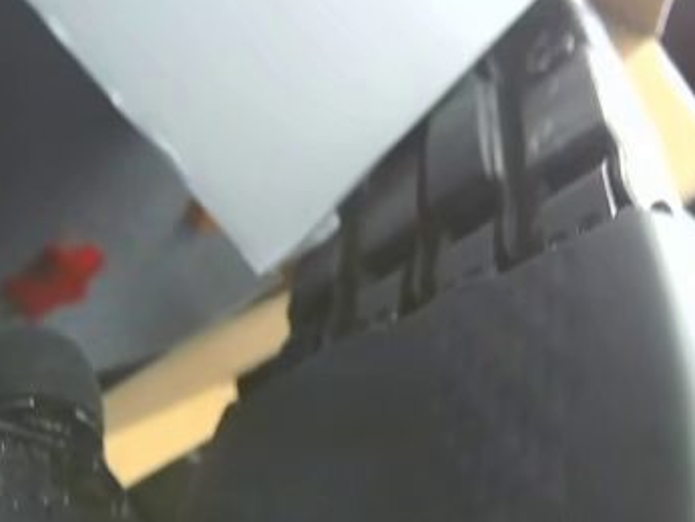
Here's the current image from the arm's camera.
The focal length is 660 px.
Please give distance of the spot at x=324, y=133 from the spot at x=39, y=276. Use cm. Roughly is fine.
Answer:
Roughly 32 cm.
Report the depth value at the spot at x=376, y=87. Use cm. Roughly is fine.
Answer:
Roughly 14 cm.
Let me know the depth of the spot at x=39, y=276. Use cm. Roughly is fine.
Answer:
Roughly 41 cm.
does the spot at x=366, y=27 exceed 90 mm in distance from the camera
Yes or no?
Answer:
Yes.
